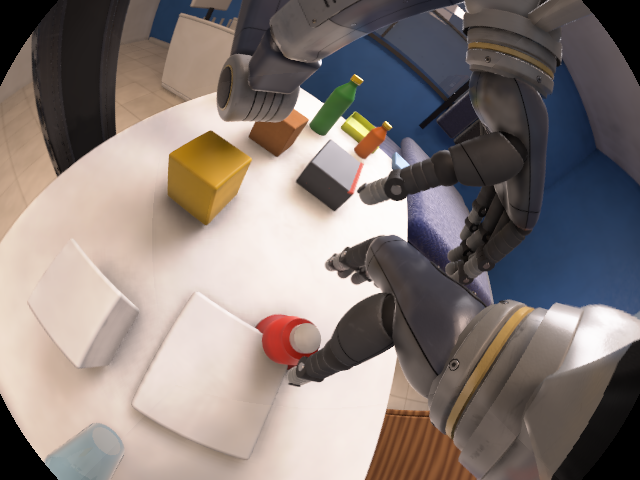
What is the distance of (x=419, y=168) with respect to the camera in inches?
4.46

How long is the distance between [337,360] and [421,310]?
2.39 inches

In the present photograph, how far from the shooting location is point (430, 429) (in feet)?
1.689

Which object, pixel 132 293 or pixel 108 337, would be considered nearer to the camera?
pixel 108 337

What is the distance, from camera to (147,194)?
0.226 meters

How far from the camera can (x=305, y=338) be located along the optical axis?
0.603ft

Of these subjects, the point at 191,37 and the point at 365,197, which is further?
the point at 191,37

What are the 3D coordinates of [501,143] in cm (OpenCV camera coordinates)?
(9.6, -5.1, 7.6)

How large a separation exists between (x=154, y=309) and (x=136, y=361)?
0.065 metres

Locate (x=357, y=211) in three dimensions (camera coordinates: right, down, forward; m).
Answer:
(0.084, -0.064, 0.474)

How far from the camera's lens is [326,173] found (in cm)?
37.0

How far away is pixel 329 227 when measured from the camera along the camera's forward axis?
0.397 meters

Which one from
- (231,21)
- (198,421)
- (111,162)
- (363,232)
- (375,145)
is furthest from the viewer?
(231,21)

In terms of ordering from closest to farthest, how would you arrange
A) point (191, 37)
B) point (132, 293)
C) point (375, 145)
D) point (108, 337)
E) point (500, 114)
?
point (500, 114) → point (108, 337) → point (132, 293) → point (375, 145) → point (191, 37)

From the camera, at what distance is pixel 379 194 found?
136 mm

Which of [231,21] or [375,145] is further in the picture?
[231,21]

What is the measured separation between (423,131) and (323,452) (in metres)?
2.280

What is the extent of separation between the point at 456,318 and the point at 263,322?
0.727ft

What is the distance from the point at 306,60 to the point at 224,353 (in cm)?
30.7

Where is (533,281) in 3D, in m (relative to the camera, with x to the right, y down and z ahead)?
(2.004, 0.390, 1.263)

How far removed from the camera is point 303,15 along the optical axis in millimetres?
102

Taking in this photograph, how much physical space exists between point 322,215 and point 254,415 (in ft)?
1.116

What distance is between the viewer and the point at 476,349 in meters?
0.046
